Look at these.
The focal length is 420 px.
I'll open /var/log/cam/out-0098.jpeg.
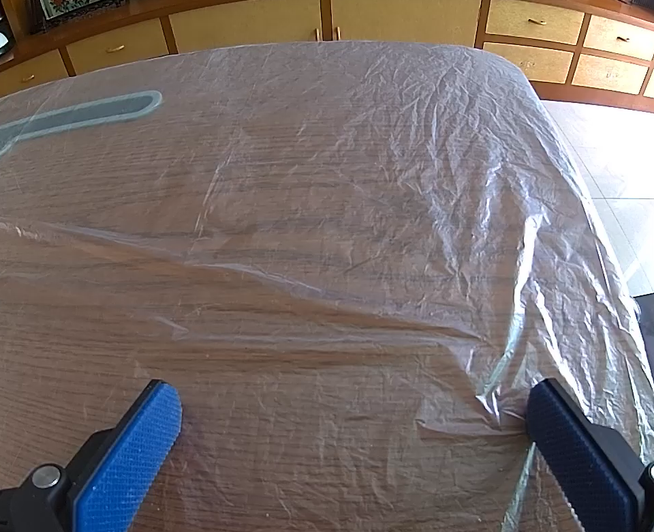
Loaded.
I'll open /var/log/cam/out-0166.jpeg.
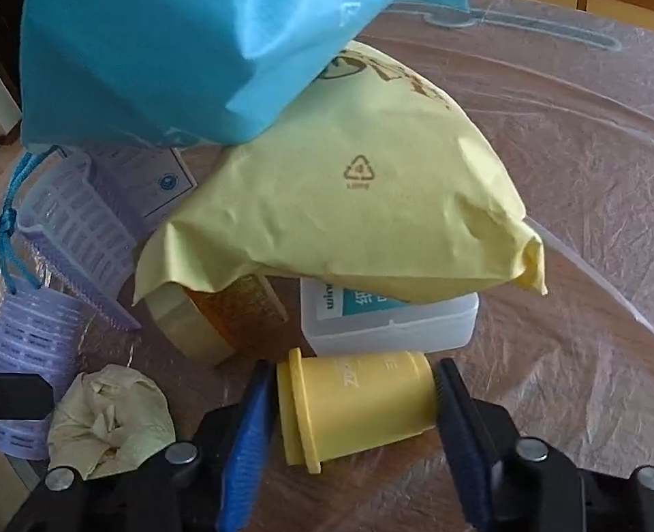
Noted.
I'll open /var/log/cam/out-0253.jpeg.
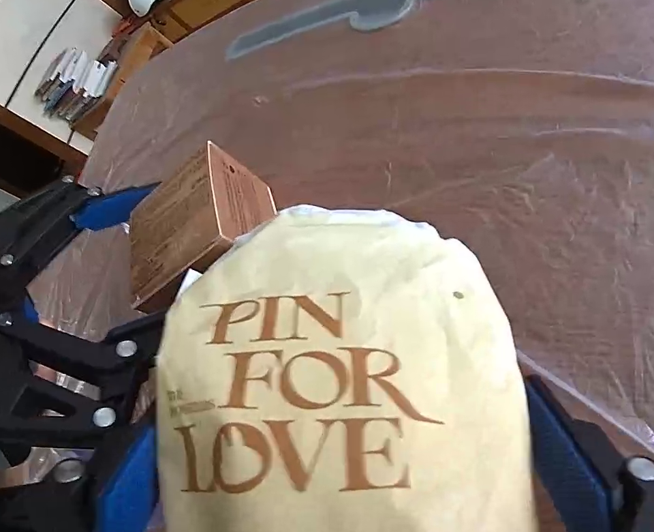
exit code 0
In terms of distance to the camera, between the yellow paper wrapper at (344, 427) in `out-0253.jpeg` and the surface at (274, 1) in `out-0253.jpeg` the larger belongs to the surface at (274, 1) in `out-0253.jpeg`.
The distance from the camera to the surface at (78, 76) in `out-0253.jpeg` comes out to 136.0 cm.
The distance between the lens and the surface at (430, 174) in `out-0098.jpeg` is 16.0 cm.
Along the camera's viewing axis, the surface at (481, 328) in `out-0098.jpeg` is 12.0 cm out.
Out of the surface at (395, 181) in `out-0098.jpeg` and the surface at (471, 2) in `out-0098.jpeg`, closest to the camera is the surface at (395, 181) in `out-0098.jpeg`.
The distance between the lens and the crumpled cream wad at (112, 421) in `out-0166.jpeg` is 11.6 cm.
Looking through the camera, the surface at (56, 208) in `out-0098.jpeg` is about 16.6 cm away.
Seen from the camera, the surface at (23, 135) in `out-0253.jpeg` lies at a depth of 146.8 cm.
